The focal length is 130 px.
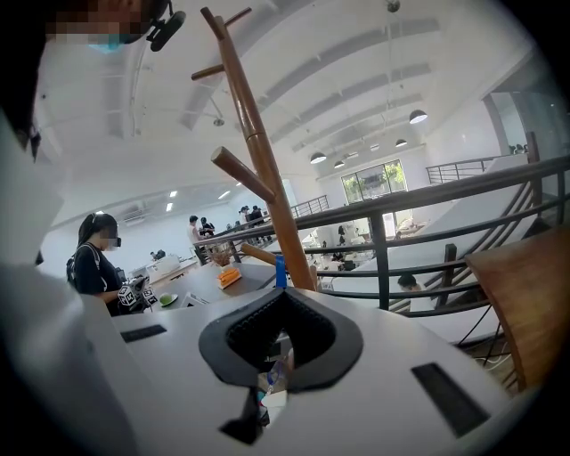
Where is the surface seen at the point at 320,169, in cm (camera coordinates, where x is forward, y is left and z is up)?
(639.7, -175.2, 268.7)

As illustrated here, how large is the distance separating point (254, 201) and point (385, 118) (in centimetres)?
594.3

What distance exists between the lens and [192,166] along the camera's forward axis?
2590 mm

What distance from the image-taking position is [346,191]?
250.31 inches

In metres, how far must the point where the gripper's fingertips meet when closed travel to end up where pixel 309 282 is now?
0.10

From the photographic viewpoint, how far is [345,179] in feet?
20.25

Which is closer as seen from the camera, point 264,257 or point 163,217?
point 264,257

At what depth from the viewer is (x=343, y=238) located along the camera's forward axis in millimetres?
7127

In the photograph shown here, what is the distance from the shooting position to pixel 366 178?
571.5 centimetres

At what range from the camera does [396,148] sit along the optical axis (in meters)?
4.28

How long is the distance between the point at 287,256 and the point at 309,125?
197.54 inches

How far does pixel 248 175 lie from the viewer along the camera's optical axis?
0.424 ft

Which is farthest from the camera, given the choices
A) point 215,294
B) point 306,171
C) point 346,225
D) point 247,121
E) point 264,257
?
point 346,225

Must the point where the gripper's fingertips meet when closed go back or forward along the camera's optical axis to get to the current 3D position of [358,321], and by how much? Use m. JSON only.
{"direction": "back", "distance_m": 0.051}

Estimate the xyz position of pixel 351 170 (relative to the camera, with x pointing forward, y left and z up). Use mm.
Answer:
(5872, -3187, 2531)

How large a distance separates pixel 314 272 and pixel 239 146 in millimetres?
4282

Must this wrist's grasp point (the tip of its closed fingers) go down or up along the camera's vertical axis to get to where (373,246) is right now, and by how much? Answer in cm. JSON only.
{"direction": "down", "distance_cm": 7.1}

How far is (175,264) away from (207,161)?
2436 mm

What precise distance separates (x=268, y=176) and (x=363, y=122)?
5945 mm

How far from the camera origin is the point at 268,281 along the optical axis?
0.72 m

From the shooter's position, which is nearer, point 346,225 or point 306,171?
point 306,171

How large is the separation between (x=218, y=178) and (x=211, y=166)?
1.185ft

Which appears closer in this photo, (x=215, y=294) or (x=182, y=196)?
(x=215, y=294)

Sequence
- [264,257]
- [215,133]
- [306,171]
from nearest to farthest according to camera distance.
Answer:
1. [264,257]
2. [215,133]
3. [306,171]

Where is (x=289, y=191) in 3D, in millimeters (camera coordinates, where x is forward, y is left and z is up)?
(5436, -182, 1313)

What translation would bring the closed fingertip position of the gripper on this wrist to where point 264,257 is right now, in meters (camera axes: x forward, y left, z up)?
(0.107, 0.028, -0.004)

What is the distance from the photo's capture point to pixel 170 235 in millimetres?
3818
